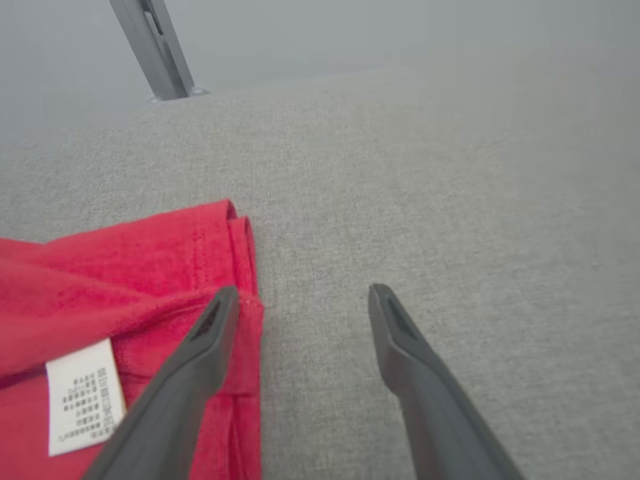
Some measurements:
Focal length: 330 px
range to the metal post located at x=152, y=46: 50.1 cm
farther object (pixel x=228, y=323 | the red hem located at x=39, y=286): the red hem located at x=39, y=286
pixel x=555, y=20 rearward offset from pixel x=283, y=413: 41.2 cm
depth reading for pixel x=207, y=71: 54.2 cm
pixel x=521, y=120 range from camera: 21.6 cm
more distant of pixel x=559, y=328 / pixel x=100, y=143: pixel x=100, y=143
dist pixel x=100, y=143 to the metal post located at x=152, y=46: 36.5 cm
